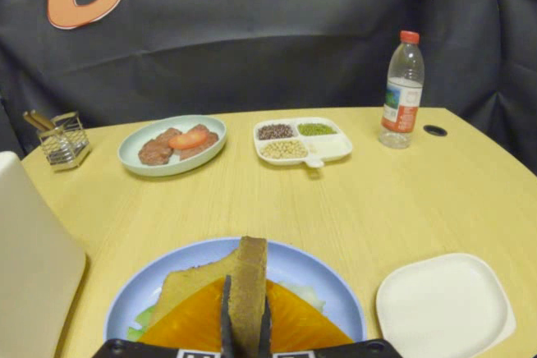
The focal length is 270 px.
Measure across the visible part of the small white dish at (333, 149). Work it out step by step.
Real size: about 16.9 cm
Edges: (254, 142), (351, 142)
Size in the image = 351 - 254 = 97 px
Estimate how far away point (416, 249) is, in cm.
23.6
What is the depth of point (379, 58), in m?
0.659
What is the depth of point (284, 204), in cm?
33.1
